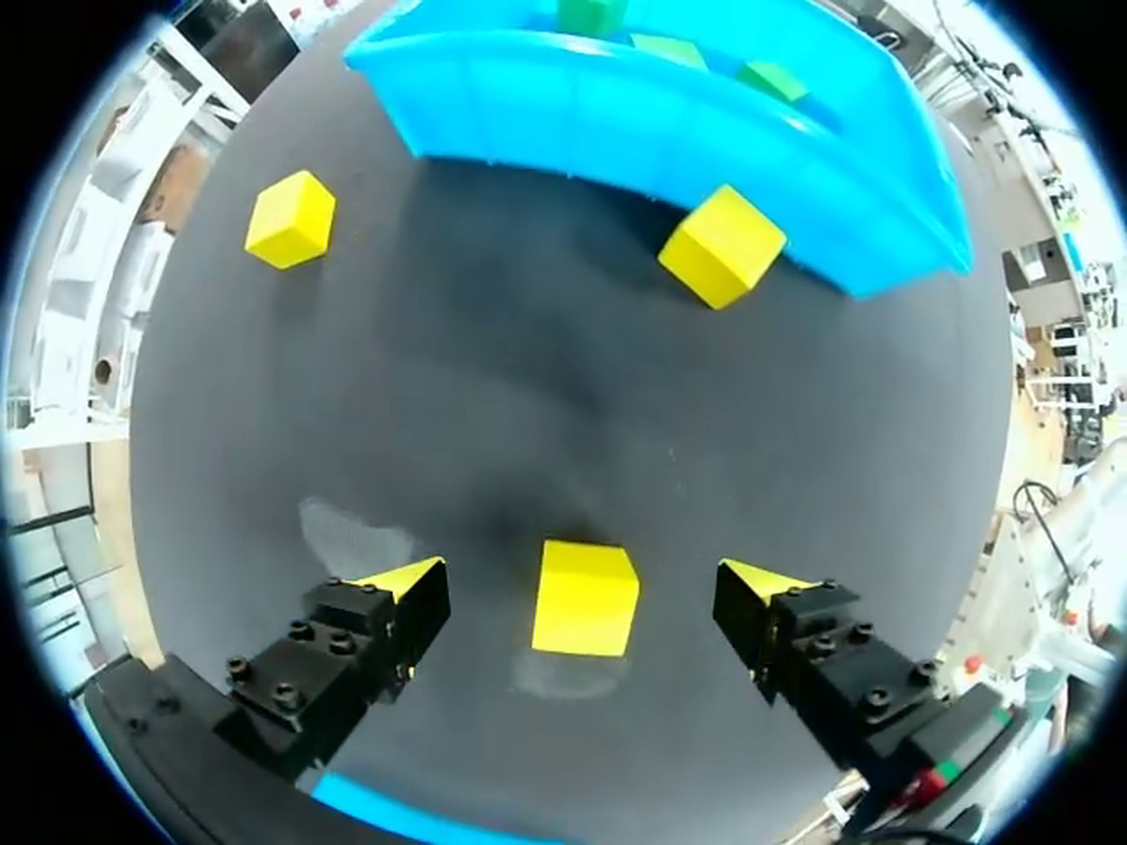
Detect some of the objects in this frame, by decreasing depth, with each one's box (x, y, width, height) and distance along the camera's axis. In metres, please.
1. yellow cube: [532, 540, 107, 117]; 0.104 m
2. yellow cube: [659, 185, 126, 125]; 0.102 m

